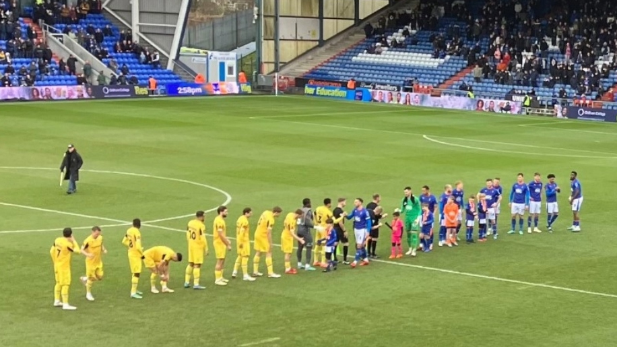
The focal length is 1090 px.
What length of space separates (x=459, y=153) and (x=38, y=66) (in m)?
33.3

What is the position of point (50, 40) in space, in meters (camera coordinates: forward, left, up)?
(74.52, 17.66, 9.12)

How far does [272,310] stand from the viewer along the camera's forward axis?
20588mm

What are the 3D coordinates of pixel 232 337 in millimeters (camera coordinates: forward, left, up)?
(18697, 1312, -2810)

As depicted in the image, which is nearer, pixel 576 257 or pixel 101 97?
pixel 576 257

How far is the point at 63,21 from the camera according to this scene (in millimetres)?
76961

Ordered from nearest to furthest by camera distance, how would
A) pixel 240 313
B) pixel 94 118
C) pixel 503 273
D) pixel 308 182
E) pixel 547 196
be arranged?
pixel 240 313
pixel 503 273
pixel 547 196
pixel 308 182
pixel 94 118

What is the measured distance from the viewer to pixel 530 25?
7871cm

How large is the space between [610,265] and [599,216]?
6921 millimetres

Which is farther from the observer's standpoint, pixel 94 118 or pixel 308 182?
pixel 94 118

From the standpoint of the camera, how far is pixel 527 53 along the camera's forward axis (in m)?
75.7

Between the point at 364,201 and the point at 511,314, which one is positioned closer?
the point at 511,314

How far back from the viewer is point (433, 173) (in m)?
40.1

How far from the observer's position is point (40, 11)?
7515 centimetres

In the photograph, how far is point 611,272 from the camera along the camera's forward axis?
975 inches

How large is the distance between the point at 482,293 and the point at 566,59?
5380cm

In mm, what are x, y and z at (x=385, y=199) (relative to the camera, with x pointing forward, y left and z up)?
(34155, -2418, -824)

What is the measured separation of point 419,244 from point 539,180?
4741 millimetres

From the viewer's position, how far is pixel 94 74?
242ft

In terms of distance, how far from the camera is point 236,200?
33498 mm

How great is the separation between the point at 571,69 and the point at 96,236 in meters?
55.0

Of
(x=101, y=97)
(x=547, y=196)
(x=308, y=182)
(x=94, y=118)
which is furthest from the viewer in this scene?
(x=101, y=97)

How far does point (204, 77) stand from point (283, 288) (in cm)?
5855
